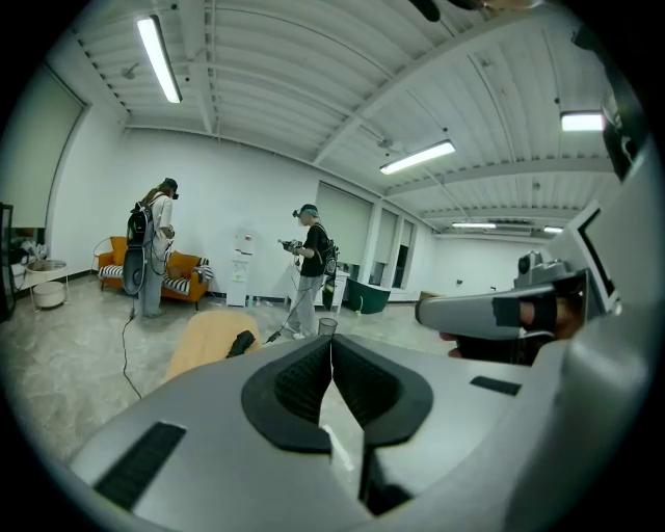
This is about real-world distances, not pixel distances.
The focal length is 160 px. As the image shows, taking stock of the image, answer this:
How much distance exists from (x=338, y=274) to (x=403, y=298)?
2828 millimetres

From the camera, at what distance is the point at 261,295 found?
2.494 m

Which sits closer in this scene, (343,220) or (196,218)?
(196,218)

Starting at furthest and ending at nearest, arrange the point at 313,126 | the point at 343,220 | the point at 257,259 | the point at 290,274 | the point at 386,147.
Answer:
1. the point at 343,220
2. the point at 290,274
3. the point at 257,259
4. the point at 313,126
5. the point at 386,147

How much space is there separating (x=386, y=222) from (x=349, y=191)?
4.451 ft

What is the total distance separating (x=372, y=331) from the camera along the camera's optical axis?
2196 mm

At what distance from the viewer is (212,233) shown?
6.619 feet

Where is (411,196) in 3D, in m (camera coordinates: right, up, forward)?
(1.909, 1.547, 3.318)

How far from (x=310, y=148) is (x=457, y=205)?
3.106 metres

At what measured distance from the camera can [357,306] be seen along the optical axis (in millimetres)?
2807

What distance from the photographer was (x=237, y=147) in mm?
1972

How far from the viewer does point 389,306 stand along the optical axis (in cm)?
374.5

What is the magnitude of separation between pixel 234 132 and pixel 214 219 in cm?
141.3

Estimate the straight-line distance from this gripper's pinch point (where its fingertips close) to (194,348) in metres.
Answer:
0.942

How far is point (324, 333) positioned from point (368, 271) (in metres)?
2.235

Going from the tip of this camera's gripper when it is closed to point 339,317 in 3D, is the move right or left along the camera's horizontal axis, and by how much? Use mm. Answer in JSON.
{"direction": "right", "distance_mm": 122}

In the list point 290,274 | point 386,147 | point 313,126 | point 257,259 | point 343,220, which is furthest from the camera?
point 343,220

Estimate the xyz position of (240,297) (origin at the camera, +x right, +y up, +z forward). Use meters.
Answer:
(-1.340, -0.529, 2.089)

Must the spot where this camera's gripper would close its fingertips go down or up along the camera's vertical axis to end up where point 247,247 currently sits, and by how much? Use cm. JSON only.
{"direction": "up", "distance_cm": 26.0}

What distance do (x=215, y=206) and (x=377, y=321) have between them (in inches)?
128.94

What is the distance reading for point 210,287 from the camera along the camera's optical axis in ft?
6.818

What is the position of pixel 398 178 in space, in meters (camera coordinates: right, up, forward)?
(1.309, 1.641, 2.710)

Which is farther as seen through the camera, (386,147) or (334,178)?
(334,178)

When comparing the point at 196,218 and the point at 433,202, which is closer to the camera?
the point at 196,218

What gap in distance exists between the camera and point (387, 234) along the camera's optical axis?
12.905 ft

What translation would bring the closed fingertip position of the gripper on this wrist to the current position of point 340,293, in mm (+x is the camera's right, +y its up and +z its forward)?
(147, -504, 2602)

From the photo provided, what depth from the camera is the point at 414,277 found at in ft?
14.784
